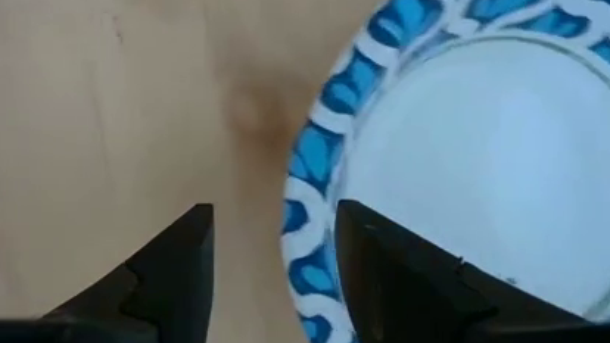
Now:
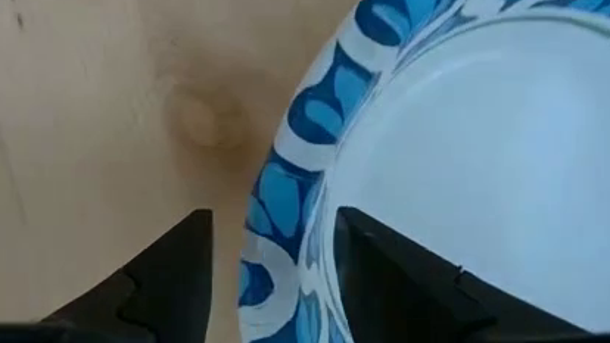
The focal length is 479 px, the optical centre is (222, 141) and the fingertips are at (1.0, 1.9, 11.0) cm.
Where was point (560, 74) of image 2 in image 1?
[528, 82]
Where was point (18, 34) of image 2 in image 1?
[119, 49]
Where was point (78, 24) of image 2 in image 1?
[162, 40]
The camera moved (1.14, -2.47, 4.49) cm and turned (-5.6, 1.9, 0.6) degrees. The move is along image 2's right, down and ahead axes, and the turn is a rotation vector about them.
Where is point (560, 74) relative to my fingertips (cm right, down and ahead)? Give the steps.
Same point in image 1: (528, 82)
Lens distortion: small
Corrected for the turn = (528, 82) rotated by (5.6, -1.9, -0.6) degrees = (510, 32)
Shift in x = 510 - 560 = -50 px
Pixels from centre = 510 - 222 = 288 px
Depth = (focal length × move right - pixels from centre × move ahead) / shift = (479 × 1.14 - 288 × 4.49) / (-50) = (546.06 - 1293.12) / (-50) = -747.06 / (-50) = 14.9 cm
Right of the camera ≈ 10.7 cm
Down from the camera ≈ -2.1 cm
From the fingertips = (right, down, depth) - fingertips = (10.7, -2.1, 14.9) - (1.0, 1.9, 11.0) = (9.7, -4.0, 3.9) cm
Is that point where the fingertips would close? no
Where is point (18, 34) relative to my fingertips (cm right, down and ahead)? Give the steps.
Same point in image 1: (119, 49)
Lens distortion: small
Corrected for the turn = (119, 49) rotated by (5.6, -1.9, -0.6) degrees = (98, 0)
Shift in x = 98 - 18 = 80 px
Pixels from centre = 98 - 222 = -124 px
Depth = (focal length × move right - pixels from centre × move ahead) / shift = (479 × 1.14 - (-124) × 4.49) / 80 = (546.06 - (-556.76)) / 80 = 1102.82 / 80 = 13.8 cm
Right of the camera = (x - centre x) × depth / focal length = (18 - 222) × 13.8 / 479 = -5.9 cm
Down from the camera = (y - centre y) × depth / focal length = (34 - 141) × 13.8 / 479 = -3.1 cm
From the fingertips = (right, down, depth) - fingertips = (-5.9, -3.1, 13.8) - (1.0, 1.9, 11.0) = (-6.9, -5.0, 2.8) cm
Is that point where the fingertips would close? no
